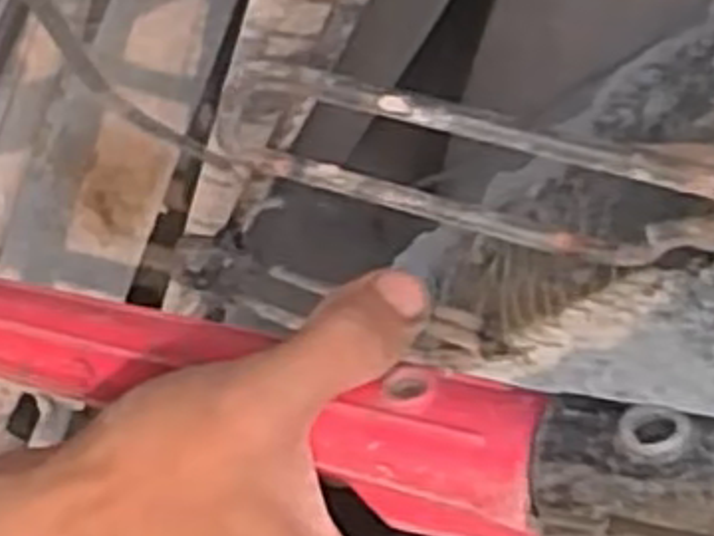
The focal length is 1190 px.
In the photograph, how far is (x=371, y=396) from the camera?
0.307 m

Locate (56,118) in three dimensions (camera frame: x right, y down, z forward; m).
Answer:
(-0.365, -0.183, 1.406)

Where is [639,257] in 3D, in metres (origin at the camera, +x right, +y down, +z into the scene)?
(0.087, -0.004, 0.402)

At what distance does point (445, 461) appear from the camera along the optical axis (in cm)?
29.7

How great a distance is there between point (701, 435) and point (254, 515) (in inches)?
4.18

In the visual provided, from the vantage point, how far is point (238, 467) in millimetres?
299

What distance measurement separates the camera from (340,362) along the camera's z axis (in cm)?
30.1

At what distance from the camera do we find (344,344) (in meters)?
0.302

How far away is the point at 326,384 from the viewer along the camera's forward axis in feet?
0.984

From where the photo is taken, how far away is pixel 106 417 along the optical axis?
313 mm

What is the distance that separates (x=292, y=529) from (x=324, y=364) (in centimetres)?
4.5

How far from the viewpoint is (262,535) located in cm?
30.6

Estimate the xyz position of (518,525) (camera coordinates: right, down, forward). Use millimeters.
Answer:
(36, 61, 296)

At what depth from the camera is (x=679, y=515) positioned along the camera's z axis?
0.885ft

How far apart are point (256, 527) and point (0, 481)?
0.072m
